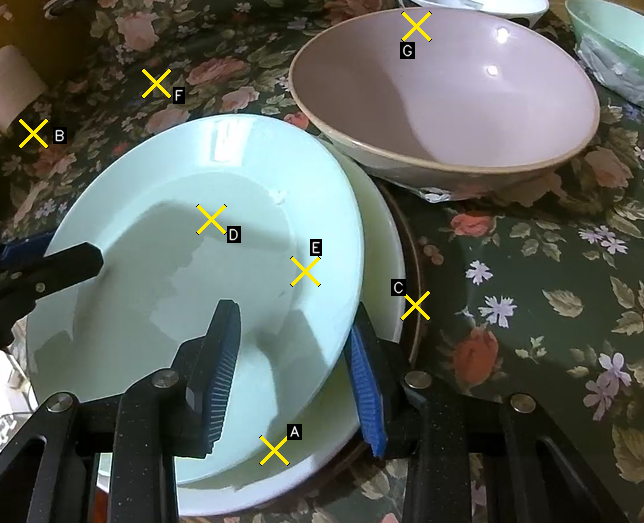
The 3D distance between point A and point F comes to 35.4 centimeters.
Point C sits 13.0 centimeters from the camera.
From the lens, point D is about 15.8 centimeters away.
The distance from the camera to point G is 18.8 centimeters.
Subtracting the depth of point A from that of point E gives 2.4 centimeters.
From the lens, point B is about 28.4 centimeters away.
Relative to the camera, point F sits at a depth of 30.6 centimeters.
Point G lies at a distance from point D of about 17.8 centimeters.
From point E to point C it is 4.3 centimeters.
